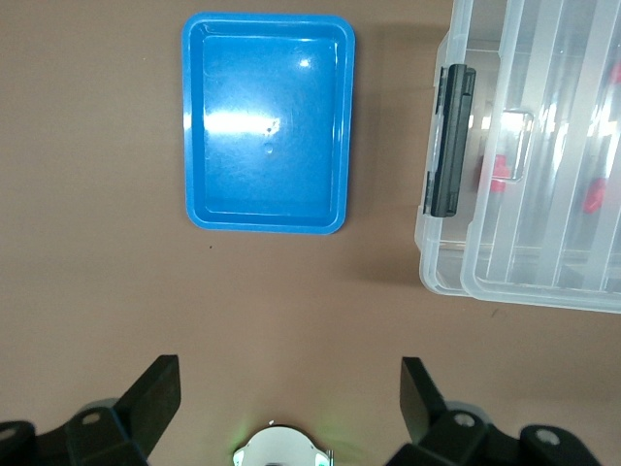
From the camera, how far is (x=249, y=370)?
0.717 m

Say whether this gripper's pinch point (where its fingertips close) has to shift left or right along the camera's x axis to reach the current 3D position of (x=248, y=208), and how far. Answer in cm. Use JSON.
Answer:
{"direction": "left", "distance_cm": 10.1}

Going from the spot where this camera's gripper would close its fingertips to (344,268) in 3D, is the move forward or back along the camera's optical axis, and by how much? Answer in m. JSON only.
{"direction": "forward", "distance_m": 0.501}

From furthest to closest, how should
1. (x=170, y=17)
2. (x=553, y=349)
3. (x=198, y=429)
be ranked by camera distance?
(x=198, y=429)
(x=553, y=349)
(x=170, y=17)

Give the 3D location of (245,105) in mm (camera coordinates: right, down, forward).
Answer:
(-110, -215, 611)

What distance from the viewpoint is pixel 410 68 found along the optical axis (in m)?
0.591

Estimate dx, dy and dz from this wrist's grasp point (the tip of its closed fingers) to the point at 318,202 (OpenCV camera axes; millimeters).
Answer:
(19, -121, 477)

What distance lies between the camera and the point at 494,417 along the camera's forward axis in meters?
0.720

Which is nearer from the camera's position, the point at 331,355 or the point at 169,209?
the point at 169,209

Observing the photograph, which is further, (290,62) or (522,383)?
(522,383)

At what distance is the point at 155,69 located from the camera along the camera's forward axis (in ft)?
1.986

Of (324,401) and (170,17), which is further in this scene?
(324,401)

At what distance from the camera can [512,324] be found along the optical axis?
0.678 m

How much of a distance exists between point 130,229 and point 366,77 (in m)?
0.480

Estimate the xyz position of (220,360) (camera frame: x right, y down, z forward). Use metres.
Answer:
(-0.177, 0.235, 0.714)

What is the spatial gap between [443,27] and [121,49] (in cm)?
51.1

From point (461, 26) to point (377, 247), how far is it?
349 mm

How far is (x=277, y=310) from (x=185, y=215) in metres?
0.234

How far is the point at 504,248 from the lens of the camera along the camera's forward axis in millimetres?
475

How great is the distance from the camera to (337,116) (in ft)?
1.978

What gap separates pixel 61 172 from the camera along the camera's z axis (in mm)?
647

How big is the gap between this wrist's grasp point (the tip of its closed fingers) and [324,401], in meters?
0.618

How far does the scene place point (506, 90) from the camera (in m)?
0.422

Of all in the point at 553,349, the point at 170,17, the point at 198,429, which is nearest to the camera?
the point at 170,17

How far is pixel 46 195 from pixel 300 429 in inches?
25.26

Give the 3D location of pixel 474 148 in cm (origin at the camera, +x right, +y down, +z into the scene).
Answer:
(26.3, -14.6, 61.1)

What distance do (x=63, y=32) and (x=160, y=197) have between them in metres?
0.297
